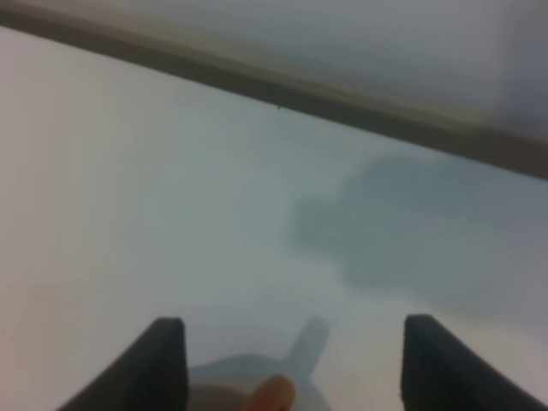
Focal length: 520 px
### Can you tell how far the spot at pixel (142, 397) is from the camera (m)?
~0.095 meters

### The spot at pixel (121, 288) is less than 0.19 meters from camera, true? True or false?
false

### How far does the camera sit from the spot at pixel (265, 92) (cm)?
~33.8 centimeters

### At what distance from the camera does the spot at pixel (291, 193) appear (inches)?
~10.5 inches

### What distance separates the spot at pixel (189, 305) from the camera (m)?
~0.259 meters

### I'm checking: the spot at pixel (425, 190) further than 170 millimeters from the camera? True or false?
true

